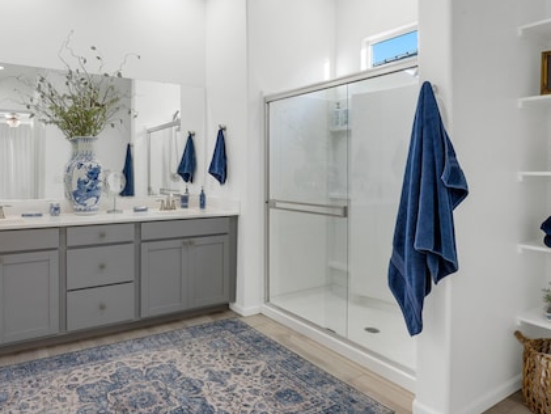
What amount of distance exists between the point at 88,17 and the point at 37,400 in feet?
9.10

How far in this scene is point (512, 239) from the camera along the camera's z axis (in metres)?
2.34

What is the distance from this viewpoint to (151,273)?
3122 millimetres

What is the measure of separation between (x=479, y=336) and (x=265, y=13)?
9.04 ft

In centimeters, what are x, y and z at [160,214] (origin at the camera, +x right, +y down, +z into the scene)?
(-91, 5, 326)

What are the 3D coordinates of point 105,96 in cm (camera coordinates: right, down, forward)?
(-141, -92, 335)

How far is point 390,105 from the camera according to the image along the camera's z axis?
258 centimetres

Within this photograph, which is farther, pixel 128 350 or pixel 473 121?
pixel 128 350

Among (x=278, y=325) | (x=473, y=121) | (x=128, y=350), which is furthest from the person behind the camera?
(x=278, y=325)

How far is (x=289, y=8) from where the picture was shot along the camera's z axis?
3.59m

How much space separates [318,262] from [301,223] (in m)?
0.32

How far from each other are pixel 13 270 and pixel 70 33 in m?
1.88

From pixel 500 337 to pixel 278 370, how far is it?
120 cm

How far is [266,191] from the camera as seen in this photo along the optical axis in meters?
3.51

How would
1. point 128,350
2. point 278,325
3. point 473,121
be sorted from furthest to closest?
1. point 278,325
2. point 128,350
3. point 473,121

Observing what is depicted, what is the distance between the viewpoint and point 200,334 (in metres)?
3.06

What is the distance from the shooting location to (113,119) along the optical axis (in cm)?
341

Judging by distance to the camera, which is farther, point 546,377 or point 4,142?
point 4,142

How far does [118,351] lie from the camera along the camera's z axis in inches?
108

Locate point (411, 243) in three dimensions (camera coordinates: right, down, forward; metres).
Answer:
(0.61, 0.16, 1.99)

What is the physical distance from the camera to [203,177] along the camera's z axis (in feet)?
12.7

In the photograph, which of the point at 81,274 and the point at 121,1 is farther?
the point at 121,1

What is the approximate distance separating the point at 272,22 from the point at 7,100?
2.17 m
